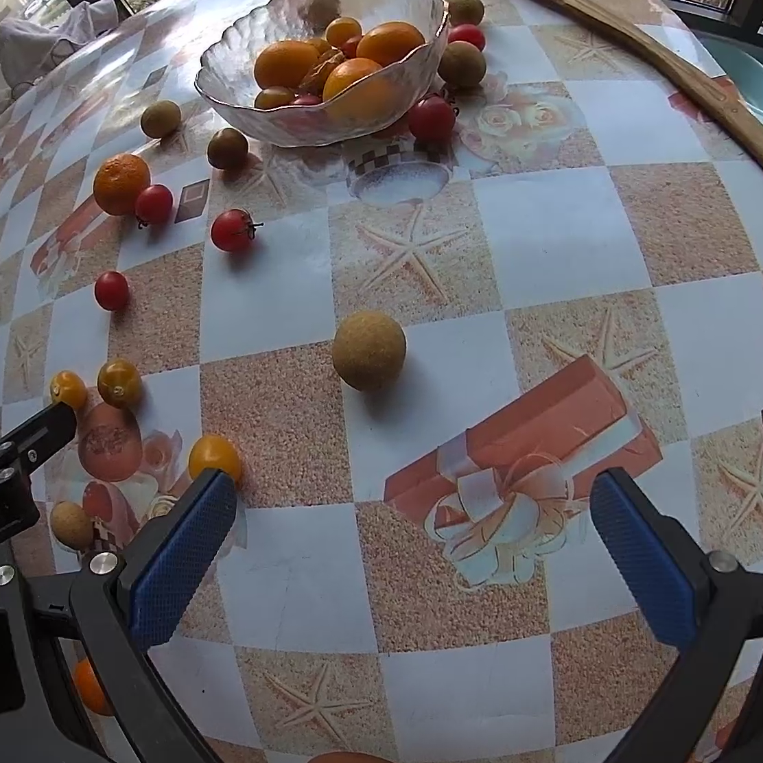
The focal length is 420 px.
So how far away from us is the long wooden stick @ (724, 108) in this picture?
about 15.7 centimetres

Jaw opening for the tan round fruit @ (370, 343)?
about 2.5 centimetres

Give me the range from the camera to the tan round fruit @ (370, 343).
about 13.9 centimetres

